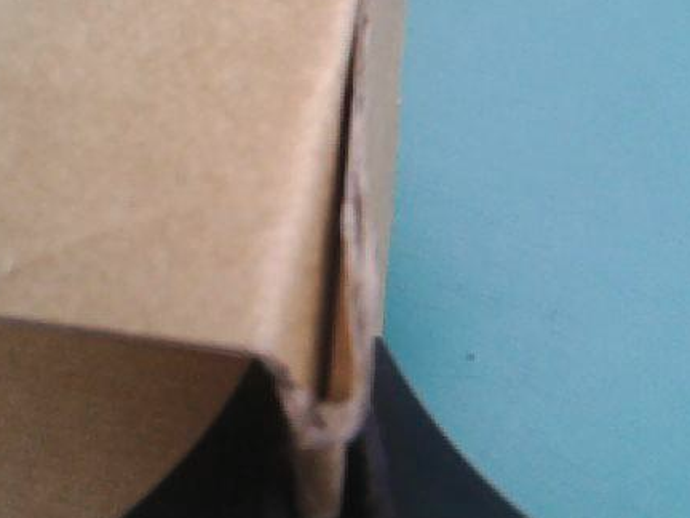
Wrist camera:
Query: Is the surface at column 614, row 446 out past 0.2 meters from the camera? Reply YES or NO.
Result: YES.
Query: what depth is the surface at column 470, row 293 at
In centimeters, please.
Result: 32 centimeters.
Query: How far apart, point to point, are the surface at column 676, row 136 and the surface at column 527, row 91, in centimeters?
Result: 6 centimeters.
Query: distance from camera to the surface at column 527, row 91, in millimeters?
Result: 327 millimeters.
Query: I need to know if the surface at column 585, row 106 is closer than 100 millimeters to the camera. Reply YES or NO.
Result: NO.
